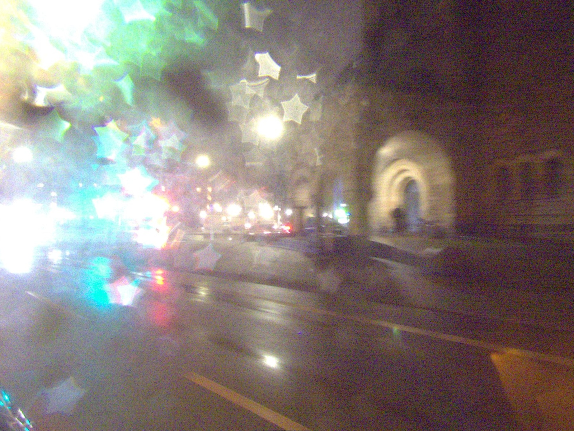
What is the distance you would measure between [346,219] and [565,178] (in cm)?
873

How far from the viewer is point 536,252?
12.2 metres

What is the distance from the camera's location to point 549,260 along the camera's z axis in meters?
10.4

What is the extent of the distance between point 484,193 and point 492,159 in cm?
158

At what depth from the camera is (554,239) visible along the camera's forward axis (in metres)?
14.2

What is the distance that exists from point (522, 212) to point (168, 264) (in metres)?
14.6

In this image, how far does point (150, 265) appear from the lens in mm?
12828

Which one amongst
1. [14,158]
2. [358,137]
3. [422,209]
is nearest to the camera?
[358,137]

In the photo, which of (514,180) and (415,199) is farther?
(415,199)

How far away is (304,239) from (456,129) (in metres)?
8.61

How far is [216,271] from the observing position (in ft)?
34.5

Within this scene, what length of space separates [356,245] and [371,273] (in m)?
5.12

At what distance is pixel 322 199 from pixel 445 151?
6032 mm

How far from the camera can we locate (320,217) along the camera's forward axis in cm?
1761

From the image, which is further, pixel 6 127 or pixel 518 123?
pixel 6 127

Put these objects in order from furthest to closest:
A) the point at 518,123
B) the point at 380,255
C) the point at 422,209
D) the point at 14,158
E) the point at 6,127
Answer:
the point at 14,158 > the point at 6,127 > the point at 422,209 > the point at 518,123 > the point at 380,255

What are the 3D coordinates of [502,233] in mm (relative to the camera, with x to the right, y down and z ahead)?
(9670, 794, 16271)

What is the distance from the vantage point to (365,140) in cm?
1469

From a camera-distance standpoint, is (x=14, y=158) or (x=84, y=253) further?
(x=14, y=158)

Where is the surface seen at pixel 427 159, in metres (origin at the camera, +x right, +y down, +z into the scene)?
(7.00, -2.74, 18.02)

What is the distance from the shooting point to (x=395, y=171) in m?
20.5

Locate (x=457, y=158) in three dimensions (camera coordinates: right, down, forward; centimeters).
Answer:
(788, -258, 1668)

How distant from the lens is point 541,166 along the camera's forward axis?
583 inches
